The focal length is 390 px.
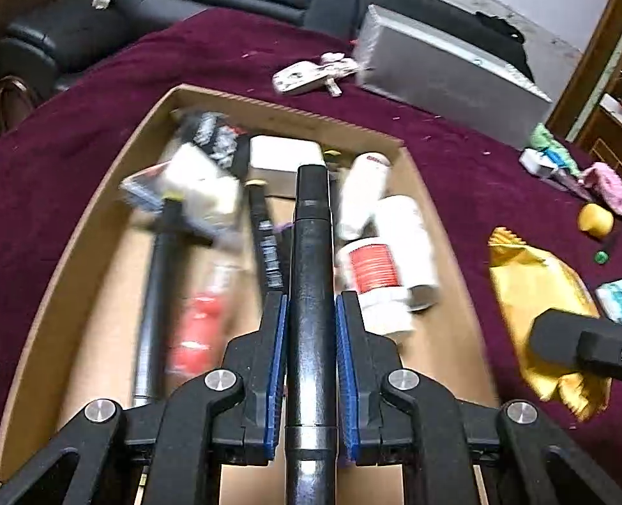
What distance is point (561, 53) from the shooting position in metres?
1.45

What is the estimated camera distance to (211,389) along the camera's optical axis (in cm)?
7.7

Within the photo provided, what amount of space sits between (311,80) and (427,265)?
0.931 feet

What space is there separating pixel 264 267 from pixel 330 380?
10.6 centimetres

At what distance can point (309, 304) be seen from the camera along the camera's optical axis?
117 mm

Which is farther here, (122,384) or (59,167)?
(59,167)

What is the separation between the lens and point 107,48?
1.04m

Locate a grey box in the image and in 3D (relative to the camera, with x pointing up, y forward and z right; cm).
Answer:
(446,68), at (23.4, 44.5, 17.7)

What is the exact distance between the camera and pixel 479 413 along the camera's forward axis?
2.85 inches

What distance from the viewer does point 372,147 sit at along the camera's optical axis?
0.31 metres

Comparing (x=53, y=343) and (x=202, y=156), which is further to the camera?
(x=202, y=156)

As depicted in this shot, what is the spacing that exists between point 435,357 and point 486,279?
10.5 centimetres

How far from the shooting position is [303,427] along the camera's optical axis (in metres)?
0.10

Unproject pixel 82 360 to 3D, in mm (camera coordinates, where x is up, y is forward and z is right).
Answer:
(-50, 147, -100)

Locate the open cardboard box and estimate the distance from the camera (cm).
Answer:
(88, 215), 16.3 cm

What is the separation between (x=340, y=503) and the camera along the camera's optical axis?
5.56 inches

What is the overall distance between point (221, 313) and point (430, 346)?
0.12 meters

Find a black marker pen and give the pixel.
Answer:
(311,285)

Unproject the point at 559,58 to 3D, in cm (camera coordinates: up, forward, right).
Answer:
(91.1, 146.4, 123.5)

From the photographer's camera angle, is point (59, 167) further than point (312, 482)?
Yes
